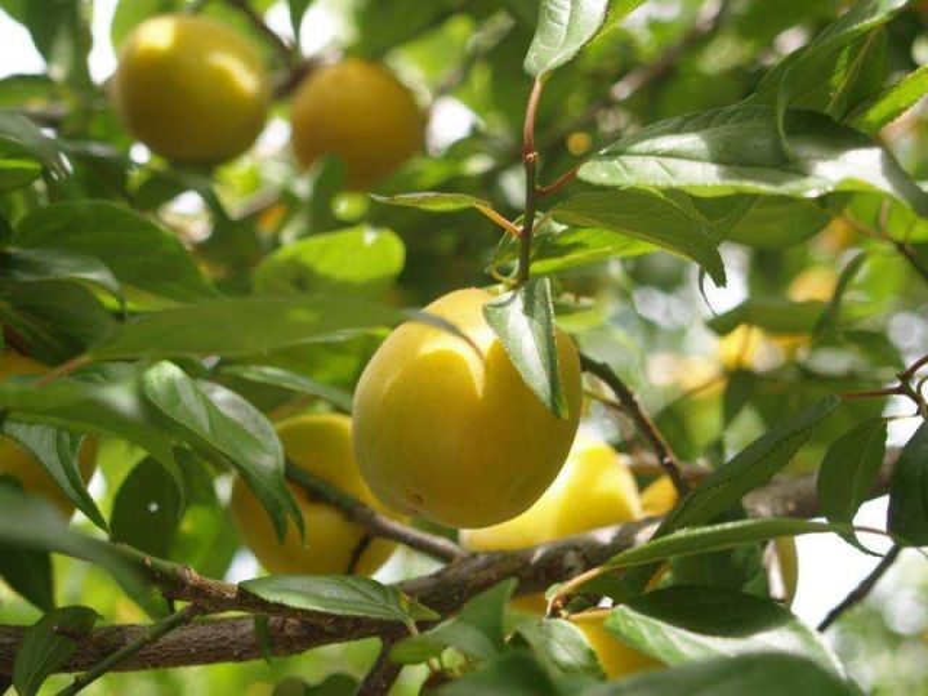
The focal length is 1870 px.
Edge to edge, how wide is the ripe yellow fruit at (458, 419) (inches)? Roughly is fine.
2 in
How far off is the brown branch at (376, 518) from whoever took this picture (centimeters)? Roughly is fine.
46 cm
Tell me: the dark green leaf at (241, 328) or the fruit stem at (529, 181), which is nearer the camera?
the dark green leaf
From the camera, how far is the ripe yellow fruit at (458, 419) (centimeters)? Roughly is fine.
35 cm
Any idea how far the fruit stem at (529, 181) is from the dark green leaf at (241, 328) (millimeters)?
85 mm
